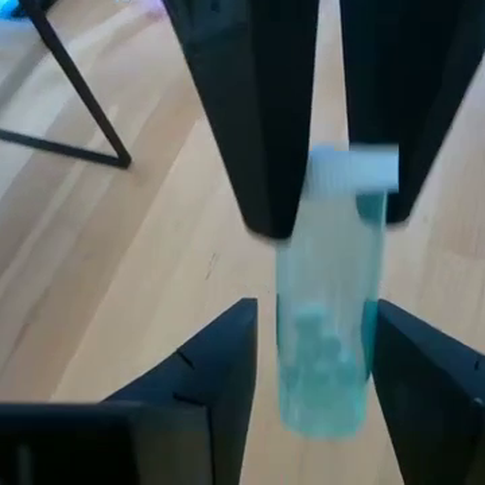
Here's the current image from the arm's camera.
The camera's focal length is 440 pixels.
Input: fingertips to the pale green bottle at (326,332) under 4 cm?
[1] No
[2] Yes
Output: [2]
